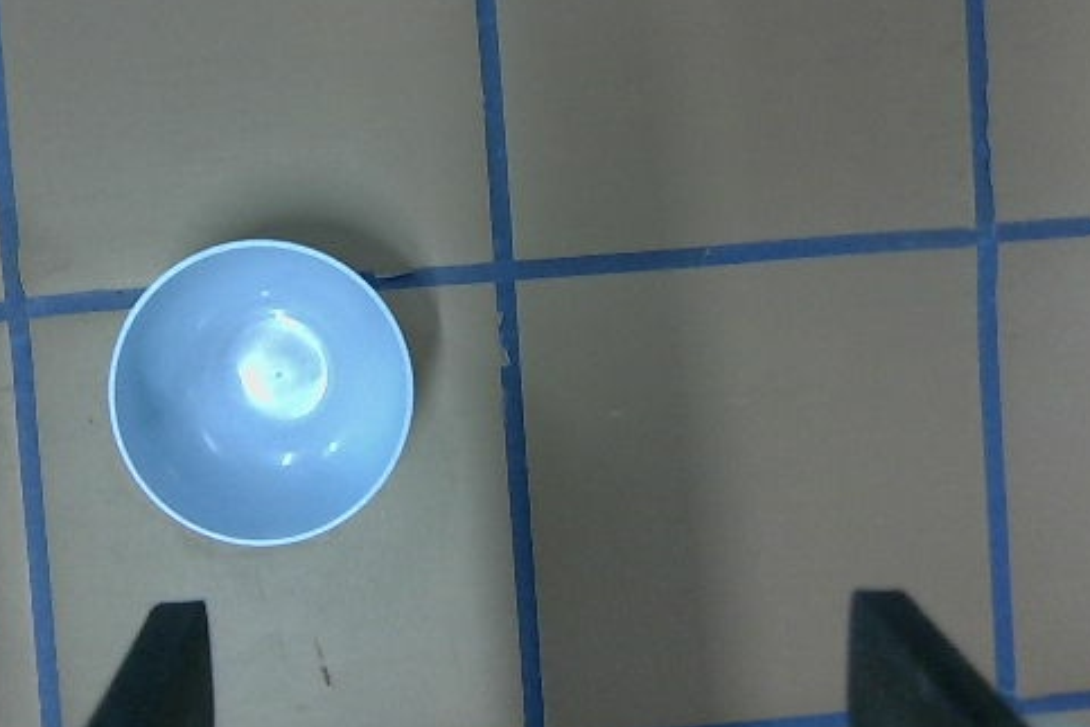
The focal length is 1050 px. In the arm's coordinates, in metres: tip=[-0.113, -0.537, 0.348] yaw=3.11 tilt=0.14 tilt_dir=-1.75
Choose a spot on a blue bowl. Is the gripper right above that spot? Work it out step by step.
Blue bowl: at (262, 387)
Where the gripper would land: (458, 376)
Offset right in the image ≈ -0.097 m
Offset up in the image ≈ -0.003 m
Image right, in the arm's axes = (cos(yaw), sin(yaw)) = (cos(3.11), sin(3.11)) = (-1.000, 0.032)
Image up, in the arm's axes = (-sin(yaw), cos(yaw)) = (-0.032, -1.000)
Move = offset right × image right + offset up × image up = -0.097 × (-1.000, 0.032) + (-0.003) × (-0.032, -1.000) = (0.097, 0.000) m
Target = tip + move = (-0.113, -0.537) + (0.097, 0.000) = (-0.016, -0.537) m
Distance to move = √(0.097² + 0.000²) = 0.097 m
Lined up (within 0.02 m)? 0.097 ≥ 0.02, so no
